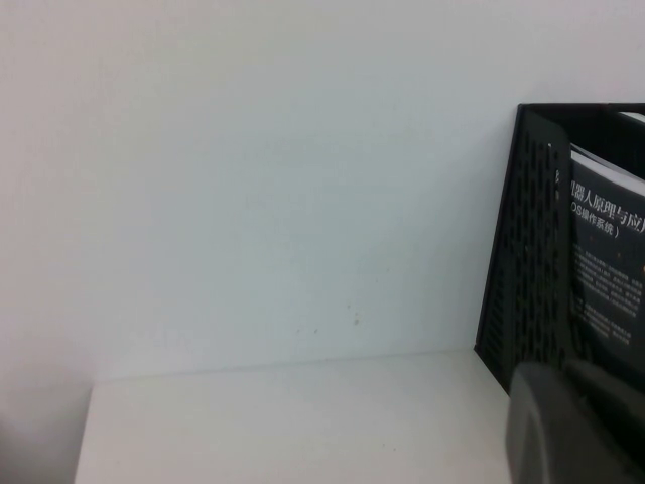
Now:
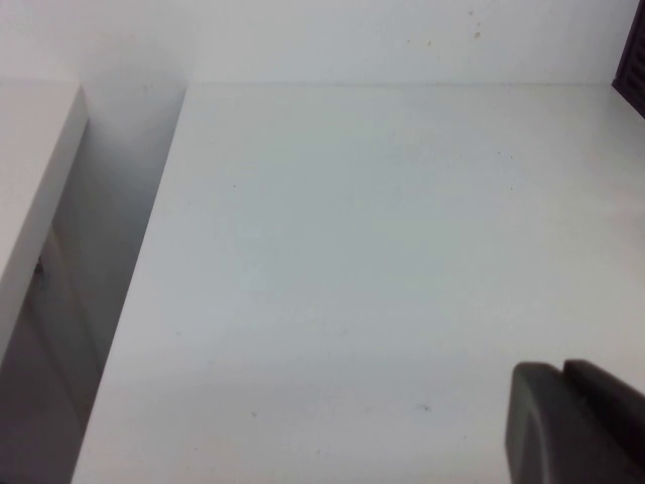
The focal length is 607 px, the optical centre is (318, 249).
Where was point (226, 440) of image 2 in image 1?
out of view
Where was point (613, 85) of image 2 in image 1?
[474, 349]
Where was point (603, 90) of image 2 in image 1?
[466, 355]
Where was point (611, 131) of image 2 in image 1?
[476, 407]
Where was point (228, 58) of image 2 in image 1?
[134, 358]
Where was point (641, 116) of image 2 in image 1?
[500, 385]
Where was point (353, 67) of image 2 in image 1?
[251, 353]
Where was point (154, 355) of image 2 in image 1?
out of view
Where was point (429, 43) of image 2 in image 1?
[316, 329]
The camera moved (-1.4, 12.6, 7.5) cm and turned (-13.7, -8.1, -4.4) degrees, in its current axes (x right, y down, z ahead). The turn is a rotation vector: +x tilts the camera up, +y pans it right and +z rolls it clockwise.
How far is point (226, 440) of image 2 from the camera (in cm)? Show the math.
Match in image 1: out of view, so can't triangulate
Depth ≈ 28.3 cm
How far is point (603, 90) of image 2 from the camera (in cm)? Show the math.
Match in image 1: (466, 355)
Lens distortion: small
Without the rotation = (466, 355) rotated by (13.7, 8.1, 4.4) degrees = (555, 225)
Shift in y = 225 - 90 = 135 px
Pixels from centre = 225 - 249 = -24 px
Depth = (focal length × move down - pixels from centre × move ahead) / shift = (607 × 12.6 - (-24) × 7.5) / 135 = (7648.2 - (-180)) / 135 = 7828.2 / 135 = 58.0 cm
